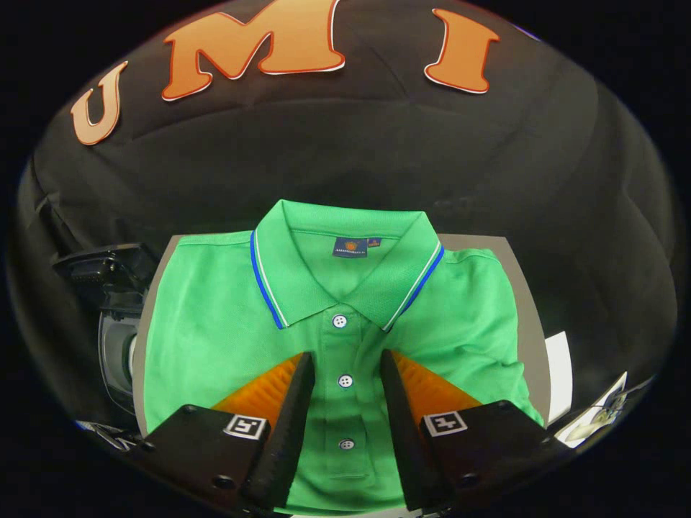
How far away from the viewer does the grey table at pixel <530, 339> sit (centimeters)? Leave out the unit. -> 15.3
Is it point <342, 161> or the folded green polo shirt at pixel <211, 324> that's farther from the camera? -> point <342, 161>
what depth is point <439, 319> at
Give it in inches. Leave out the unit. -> 5.6
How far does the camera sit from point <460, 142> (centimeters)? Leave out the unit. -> 44.0
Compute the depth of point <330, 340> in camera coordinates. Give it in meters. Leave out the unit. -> 0.137
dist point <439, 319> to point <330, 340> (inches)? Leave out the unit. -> 2.9
